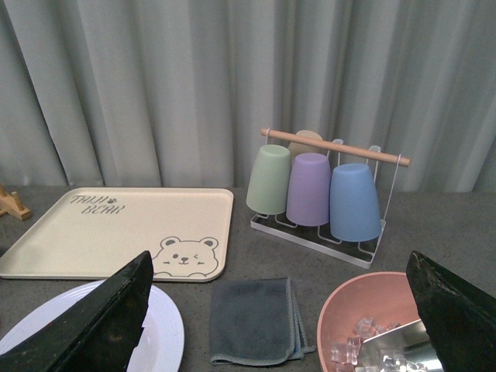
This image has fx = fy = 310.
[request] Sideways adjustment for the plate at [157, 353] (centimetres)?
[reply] left 11.6
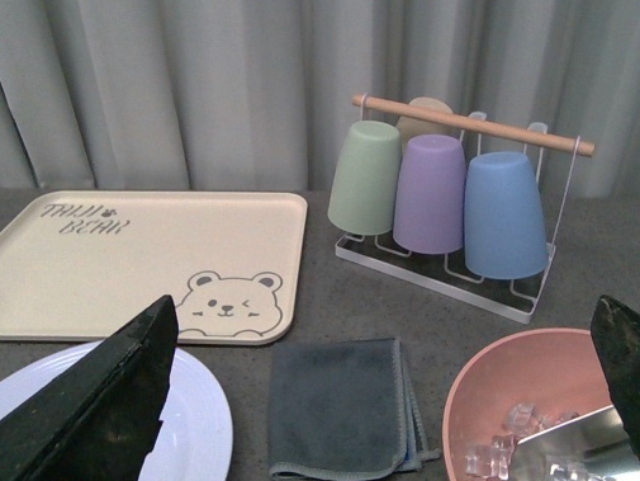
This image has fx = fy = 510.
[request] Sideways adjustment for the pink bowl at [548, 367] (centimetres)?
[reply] right 15.2
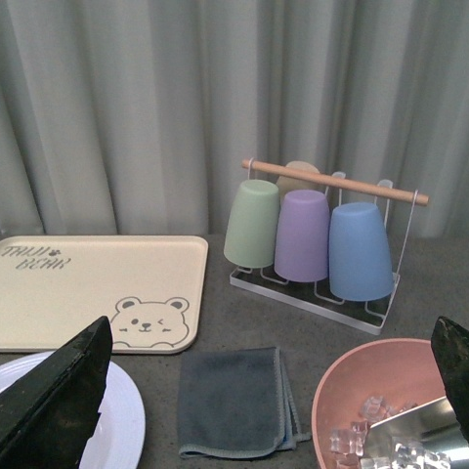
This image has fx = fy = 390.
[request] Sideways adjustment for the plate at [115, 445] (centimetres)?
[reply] left 11.7
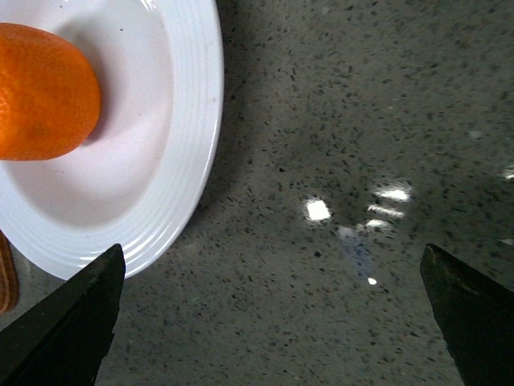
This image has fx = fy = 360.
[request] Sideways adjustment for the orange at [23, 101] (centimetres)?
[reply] left 10.6
